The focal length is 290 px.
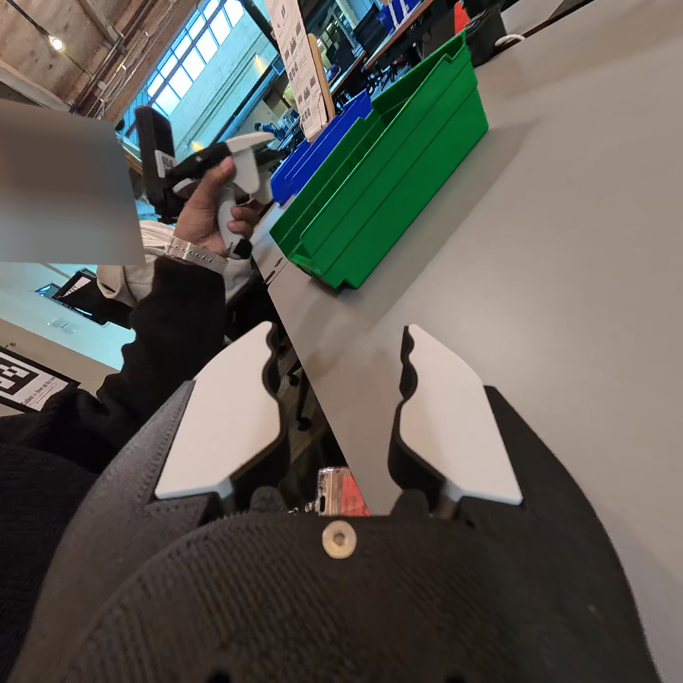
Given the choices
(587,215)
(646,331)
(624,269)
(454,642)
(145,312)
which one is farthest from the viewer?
(145,312)

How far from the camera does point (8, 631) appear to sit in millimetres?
154

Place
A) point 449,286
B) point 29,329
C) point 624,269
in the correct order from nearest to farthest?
point 624,269 → point 449,286 → point 29,329

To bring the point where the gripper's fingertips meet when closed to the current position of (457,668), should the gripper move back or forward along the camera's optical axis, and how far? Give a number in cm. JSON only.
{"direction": "back", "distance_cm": 10.8}

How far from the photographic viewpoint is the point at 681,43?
225mm

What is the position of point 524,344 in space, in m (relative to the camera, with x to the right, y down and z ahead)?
(0.116, 0.002, 0.181)

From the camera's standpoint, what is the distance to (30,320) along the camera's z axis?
10.280 feet

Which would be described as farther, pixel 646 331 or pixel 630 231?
pixel 630 231

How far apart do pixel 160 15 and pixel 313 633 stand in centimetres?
692.8

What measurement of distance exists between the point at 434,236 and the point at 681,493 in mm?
273

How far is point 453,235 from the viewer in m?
0.295

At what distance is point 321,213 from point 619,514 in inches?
12.40

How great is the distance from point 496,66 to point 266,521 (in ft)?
2.204

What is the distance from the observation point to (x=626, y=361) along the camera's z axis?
0.141 meters

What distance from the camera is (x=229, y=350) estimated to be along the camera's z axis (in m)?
0.106

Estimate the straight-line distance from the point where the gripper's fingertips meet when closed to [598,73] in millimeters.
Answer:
374

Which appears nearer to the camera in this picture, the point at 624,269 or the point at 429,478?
the point at 429,478

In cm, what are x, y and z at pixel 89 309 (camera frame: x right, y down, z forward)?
(-88.2, -11.3, 100.3)

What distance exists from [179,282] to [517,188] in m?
0.389

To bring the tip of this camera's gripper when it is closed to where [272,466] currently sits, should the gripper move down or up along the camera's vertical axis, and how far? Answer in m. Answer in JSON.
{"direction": "down", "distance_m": 0.038}

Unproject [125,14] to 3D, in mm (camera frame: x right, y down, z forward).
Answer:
(-3058, -4633, 4055)

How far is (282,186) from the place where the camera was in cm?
130.6

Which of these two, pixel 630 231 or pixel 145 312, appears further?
pixel 145 312

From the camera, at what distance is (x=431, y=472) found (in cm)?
6.6

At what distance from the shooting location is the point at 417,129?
12.61 inches

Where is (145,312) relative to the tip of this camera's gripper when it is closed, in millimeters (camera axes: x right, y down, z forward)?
(-243, -29, 210)

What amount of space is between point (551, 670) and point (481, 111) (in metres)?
0.469
